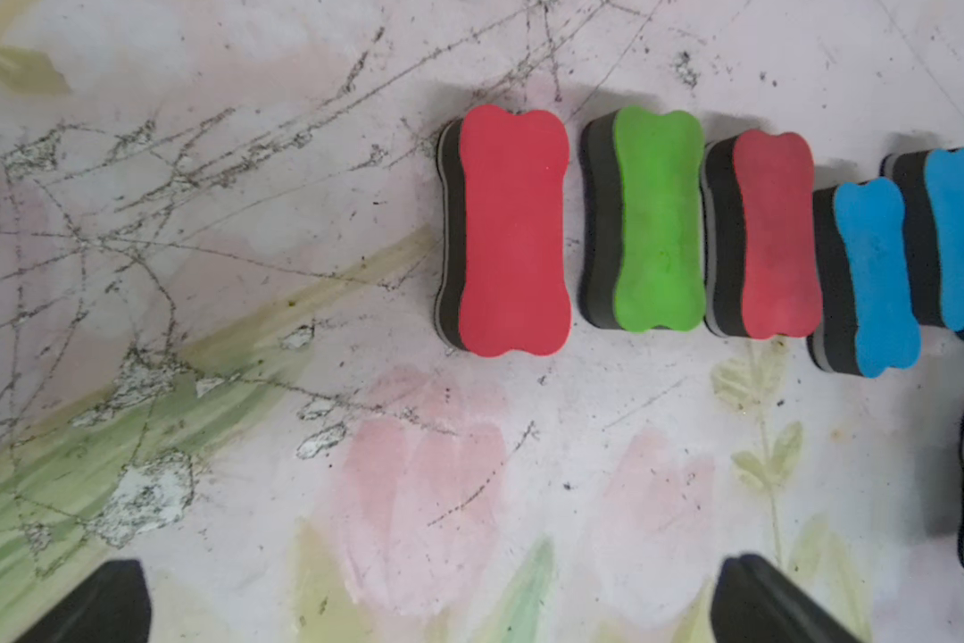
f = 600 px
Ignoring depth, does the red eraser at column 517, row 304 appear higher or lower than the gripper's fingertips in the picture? In the picture, the red eraser at column 517, row 304 appears higher than the gripper's fingertips.
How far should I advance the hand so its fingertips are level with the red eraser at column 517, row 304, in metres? 0.094 metres along the approach axis.
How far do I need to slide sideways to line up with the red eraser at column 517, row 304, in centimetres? I'd say 2.6 centimetres to the right.
